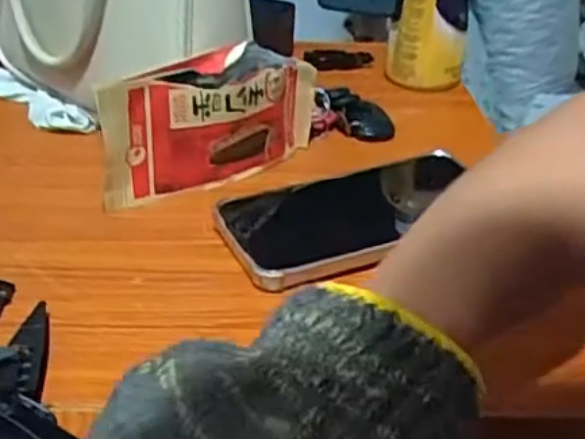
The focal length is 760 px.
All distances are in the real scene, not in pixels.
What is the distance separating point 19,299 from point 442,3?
0.413 m

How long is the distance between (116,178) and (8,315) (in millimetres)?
118

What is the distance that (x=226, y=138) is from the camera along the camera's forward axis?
0.478m

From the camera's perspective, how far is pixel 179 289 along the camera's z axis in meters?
0.403

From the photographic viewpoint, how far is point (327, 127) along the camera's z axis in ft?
1.873

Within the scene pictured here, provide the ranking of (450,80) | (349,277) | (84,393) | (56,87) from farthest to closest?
1. (450,80)
2. (56,87)
3. (349,277)
4. (84,393)

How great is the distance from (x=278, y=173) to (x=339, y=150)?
0.207 feet

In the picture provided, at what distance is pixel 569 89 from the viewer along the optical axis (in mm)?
2081

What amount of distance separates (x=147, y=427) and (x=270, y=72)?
33.4 centimetres

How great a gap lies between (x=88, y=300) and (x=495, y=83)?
5.388 feet

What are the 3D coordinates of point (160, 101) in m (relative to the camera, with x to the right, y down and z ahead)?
(-0.079, -0.070, 0.447)

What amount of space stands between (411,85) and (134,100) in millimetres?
295

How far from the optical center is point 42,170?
0.505 meters

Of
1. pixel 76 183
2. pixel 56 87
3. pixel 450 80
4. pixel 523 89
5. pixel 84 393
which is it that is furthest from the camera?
pixel 523 89

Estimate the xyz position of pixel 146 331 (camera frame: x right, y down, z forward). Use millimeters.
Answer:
(-73, 56, 372)

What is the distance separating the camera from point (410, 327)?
0.615 feet

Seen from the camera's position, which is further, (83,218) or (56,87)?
(56,87)

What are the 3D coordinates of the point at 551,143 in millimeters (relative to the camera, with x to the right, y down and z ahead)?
(97, -28, 290)

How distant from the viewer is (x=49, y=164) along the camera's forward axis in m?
0.513

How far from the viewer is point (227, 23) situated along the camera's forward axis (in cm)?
54.0

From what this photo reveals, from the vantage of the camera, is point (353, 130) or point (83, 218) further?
point (353, 130)

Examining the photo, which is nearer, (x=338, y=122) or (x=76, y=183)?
(x=76, y=183)

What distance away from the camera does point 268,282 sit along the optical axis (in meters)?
0.400
